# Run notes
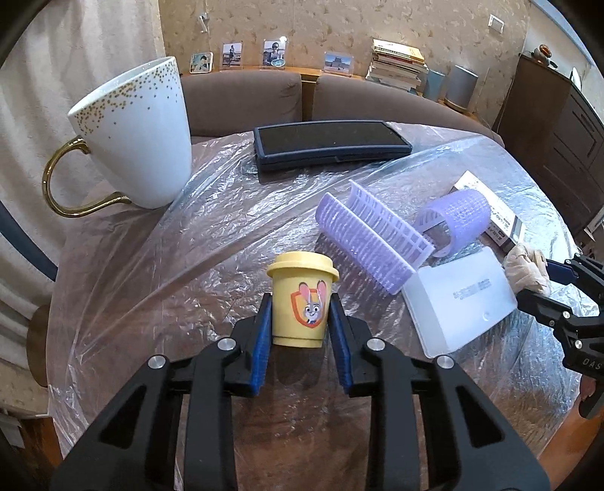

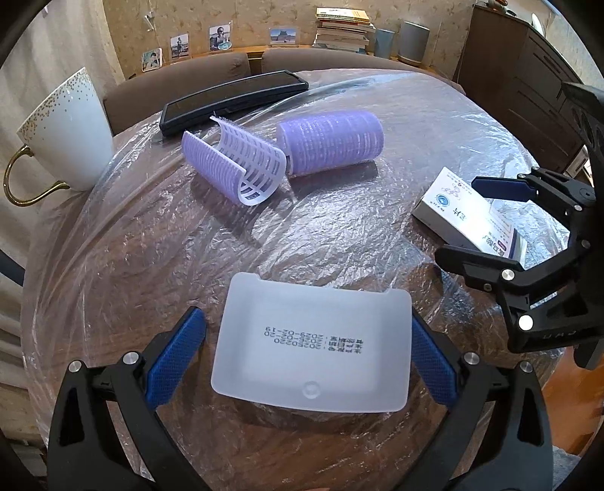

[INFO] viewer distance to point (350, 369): 7.9 cm
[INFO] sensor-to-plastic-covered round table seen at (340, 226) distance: 13.8 cm
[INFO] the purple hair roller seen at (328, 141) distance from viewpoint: 13.7 cm
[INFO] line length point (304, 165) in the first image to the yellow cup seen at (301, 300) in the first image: 13.9 cm
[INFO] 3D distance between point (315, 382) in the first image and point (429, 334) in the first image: 7.1 cm
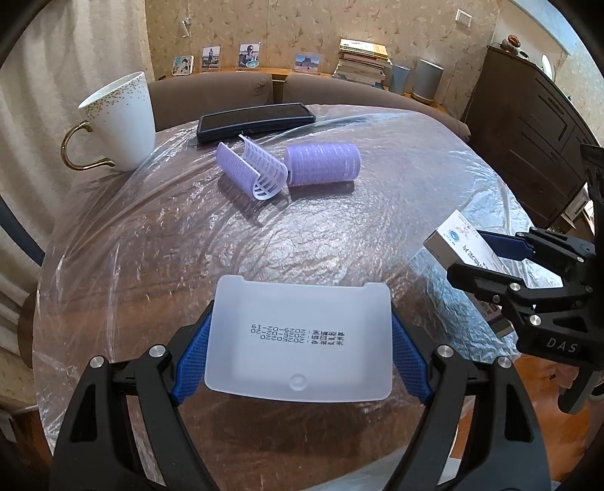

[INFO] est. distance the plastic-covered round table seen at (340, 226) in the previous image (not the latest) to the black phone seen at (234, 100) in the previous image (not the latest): 16.5 cm
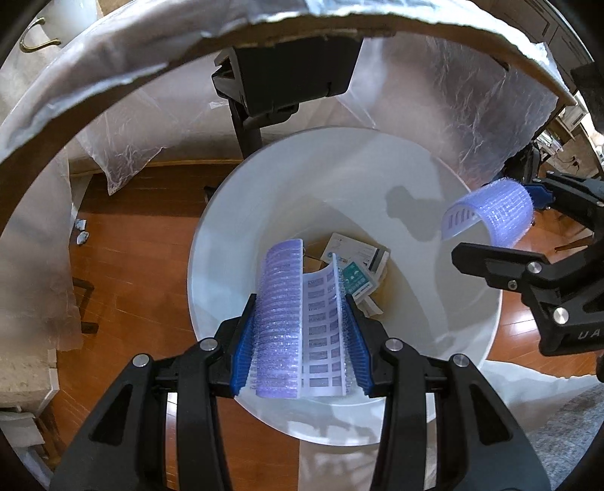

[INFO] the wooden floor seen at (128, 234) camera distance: 86.7 cm
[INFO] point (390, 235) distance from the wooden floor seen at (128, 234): 109.0 cm
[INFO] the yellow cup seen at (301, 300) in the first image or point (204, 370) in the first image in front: Point (204, 370) in the first image
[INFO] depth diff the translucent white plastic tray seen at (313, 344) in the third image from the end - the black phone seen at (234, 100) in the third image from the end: -10.3 cm
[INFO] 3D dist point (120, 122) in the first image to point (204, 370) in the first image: 14.3 cm
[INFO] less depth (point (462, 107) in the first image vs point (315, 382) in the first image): Point (315, 382) in the first image
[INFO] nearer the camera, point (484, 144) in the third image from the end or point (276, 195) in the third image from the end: Point (276, 195) in the third image from the end
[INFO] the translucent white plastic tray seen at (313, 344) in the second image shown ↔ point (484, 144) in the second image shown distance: 29.9 cm
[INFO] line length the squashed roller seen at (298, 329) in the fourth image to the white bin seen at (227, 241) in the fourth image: 13.2 cm
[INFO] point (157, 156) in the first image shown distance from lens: 13.5 cm
